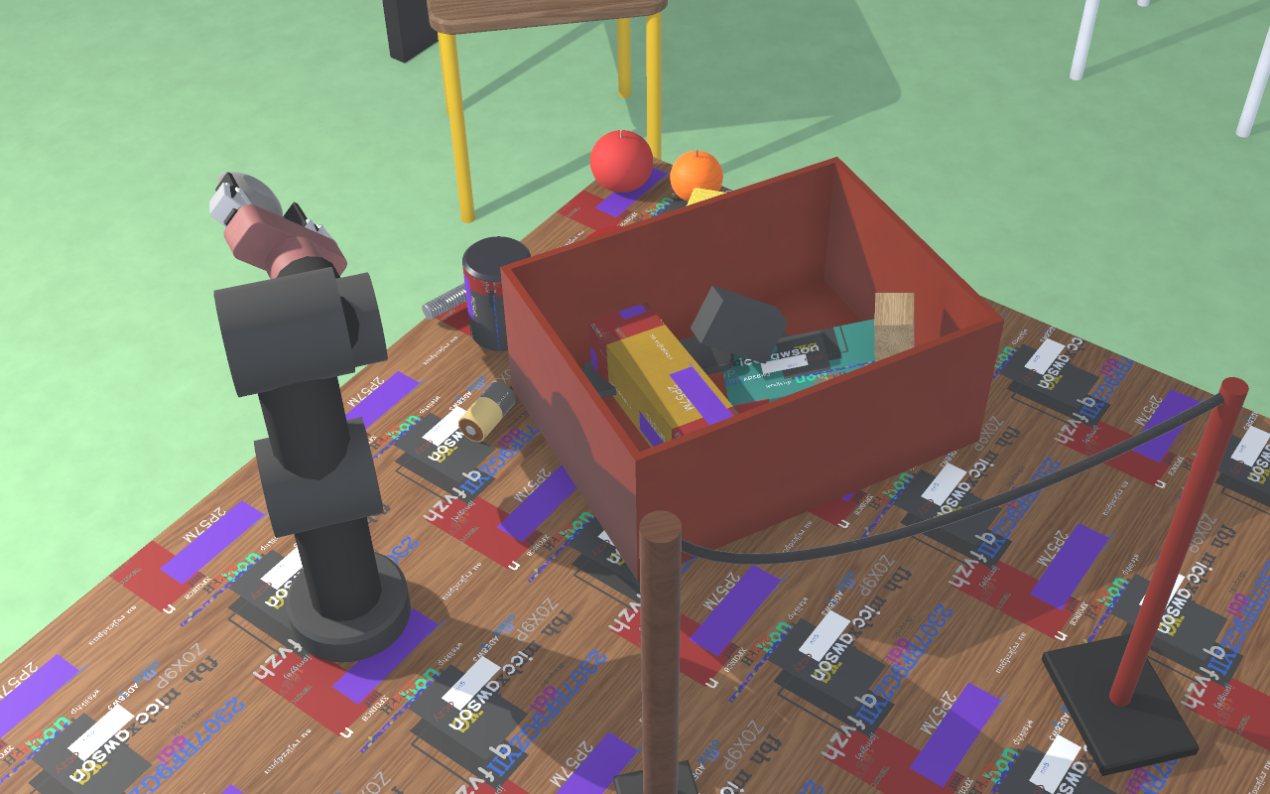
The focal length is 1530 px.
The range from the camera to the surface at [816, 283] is 5.8 feet.
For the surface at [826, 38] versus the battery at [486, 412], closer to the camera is the battery at [486, 412].
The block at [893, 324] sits 4.9 feet from the camera.
